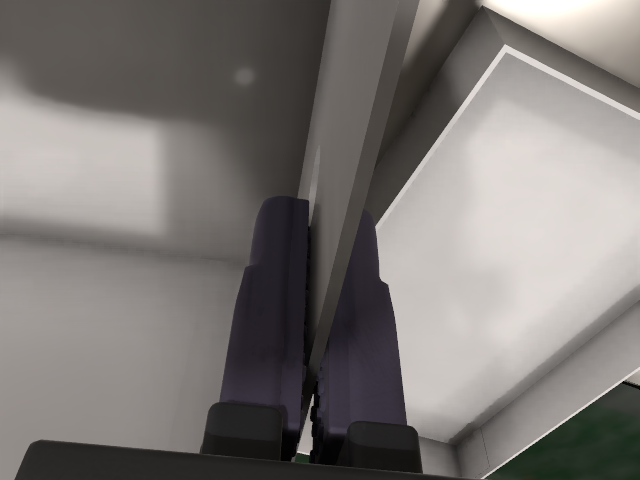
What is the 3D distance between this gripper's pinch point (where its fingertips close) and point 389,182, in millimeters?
123

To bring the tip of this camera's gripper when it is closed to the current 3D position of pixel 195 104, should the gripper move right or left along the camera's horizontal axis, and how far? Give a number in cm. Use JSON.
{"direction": "left", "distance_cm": 3.9}

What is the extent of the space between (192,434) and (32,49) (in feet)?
0.420

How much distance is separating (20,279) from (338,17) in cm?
15.4

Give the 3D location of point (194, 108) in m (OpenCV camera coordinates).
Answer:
(-0.041, -0.043, 0.189)

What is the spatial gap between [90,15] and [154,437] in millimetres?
127

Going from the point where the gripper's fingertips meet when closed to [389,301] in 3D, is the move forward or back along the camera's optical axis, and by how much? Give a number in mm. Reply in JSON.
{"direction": "back", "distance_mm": 25}

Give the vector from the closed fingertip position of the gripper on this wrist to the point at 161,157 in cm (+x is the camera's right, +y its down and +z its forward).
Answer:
(-5.4, -2.6, 7.1)

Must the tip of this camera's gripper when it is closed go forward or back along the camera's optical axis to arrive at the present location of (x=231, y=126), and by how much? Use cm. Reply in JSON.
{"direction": "forward", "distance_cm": 6.3}

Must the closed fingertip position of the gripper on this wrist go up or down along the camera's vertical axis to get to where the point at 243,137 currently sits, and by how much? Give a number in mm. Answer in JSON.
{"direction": "up", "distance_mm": 32}

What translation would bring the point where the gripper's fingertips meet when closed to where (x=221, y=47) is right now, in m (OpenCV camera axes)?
(-0.028, -0.056, 0.044)

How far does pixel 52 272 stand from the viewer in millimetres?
216

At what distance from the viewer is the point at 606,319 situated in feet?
1.110

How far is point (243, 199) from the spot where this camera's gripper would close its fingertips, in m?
0.088

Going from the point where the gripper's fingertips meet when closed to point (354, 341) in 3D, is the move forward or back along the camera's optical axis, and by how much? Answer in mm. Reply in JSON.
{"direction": "back", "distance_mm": 34}

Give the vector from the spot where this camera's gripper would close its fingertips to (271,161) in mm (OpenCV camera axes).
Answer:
(-16, -25, 72)

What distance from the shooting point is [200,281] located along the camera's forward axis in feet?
0.737

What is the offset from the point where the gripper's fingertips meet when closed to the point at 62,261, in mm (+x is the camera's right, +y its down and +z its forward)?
(-98, 11, 91)

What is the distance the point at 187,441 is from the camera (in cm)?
17.5

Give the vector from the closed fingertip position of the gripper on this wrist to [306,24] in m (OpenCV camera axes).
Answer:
(-0.002, -0.061, 0.039)
